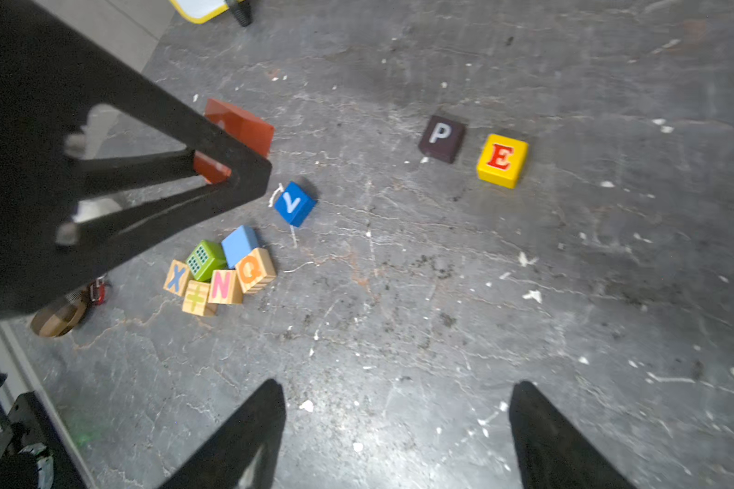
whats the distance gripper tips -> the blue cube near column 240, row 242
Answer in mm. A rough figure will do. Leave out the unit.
261
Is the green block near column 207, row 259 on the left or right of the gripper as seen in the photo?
left
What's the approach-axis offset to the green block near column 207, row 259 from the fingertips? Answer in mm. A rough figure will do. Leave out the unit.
191
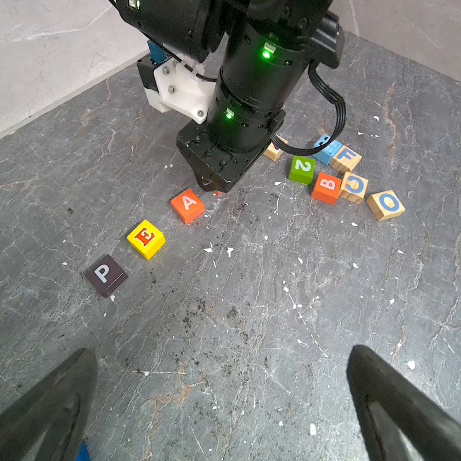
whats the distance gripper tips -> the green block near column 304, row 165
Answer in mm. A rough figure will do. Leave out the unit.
292
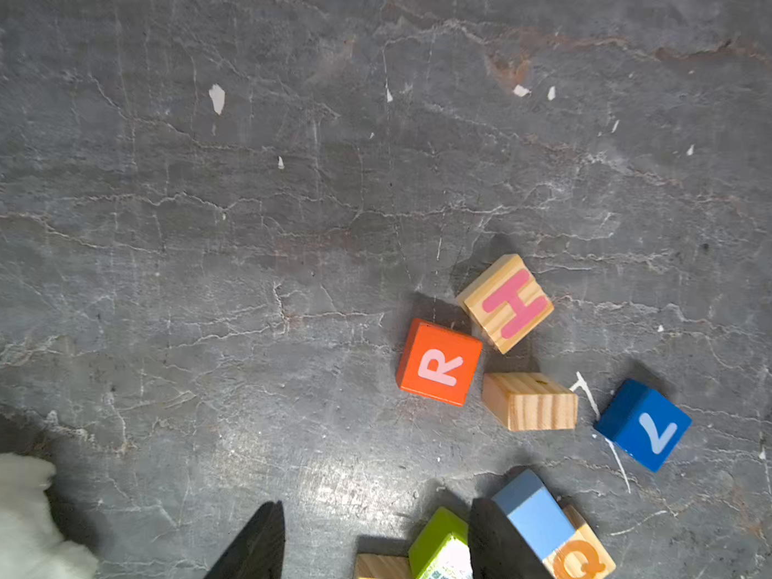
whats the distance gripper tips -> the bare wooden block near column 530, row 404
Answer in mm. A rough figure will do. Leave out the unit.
85
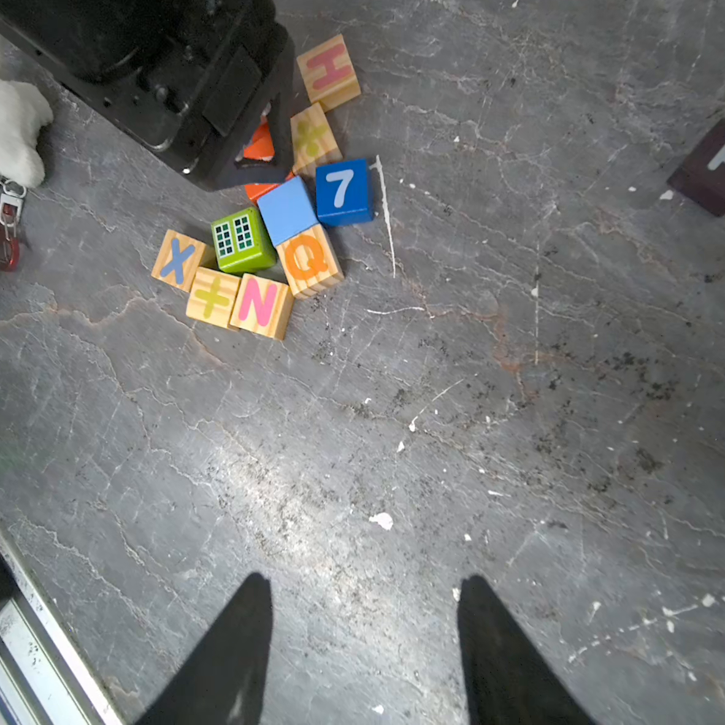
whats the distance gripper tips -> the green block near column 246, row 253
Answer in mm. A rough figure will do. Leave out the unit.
190
